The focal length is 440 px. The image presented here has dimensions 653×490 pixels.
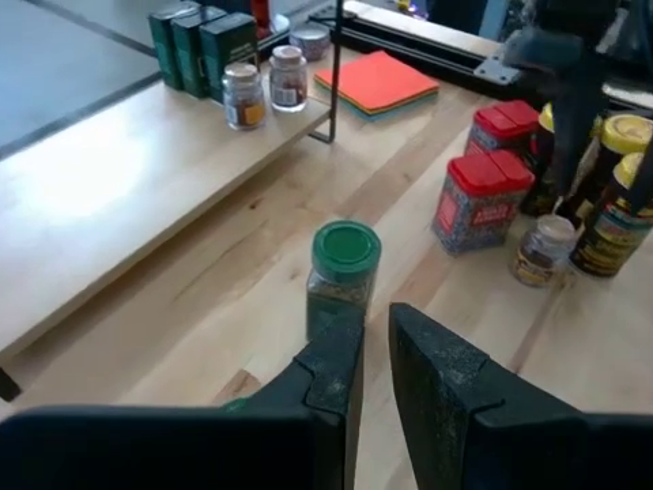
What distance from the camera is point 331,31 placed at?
708 millimetres

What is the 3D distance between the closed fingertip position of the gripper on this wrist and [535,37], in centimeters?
24.2

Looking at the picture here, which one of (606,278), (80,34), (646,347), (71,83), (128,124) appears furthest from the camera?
(80,34)

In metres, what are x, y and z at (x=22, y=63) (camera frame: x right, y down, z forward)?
(-1.684, -1.006, 2.435)

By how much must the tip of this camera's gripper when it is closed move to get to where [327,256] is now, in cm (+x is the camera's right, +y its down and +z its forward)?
(-1.0, -1.3, 15.8)

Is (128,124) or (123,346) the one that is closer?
(123,346)

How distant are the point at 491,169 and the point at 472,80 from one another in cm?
30.9

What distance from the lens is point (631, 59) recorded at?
0.882 ft

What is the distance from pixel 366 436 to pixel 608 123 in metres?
0.335

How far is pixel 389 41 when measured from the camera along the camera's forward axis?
69.8cm

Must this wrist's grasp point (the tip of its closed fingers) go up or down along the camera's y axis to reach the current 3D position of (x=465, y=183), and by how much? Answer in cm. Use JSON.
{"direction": "up", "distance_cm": 7.1}

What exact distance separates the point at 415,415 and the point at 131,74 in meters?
2.709

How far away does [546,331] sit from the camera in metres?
0.365

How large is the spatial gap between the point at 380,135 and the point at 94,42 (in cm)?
276.2

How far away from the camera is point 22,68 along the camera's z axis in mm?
2388

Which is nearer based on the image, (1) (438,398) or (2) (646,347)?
(1) (438,398)

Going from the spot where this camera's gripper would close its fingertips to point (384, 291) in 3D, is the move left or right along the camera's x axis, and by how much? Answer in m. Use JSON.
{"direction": "right", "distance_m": 0.040}

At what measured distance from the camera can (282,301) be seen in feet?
1.241

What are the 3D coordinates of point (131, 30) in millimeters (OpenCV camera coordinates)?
(-1223, -1343, 2760)

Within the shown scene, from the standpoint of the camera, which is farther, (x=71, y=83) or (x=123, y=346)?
(x=71, y=83)

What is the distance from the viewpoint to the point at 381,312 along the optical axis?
1.224 ft

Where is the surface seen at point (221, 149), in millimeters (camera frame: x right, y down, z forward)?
(-106, -97, 445)

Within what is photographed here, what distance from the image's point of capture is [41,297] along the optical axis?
12.57 inches

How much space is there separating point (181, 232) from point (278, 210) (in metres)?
0.097

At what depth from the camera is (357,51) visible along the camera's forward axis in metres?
0.708

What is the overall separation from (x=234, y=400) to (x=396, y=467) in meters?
0.121

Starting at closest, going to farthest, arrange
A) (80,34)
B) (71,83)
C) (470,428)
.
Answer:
(470,428) → (71,83) → (80,34)
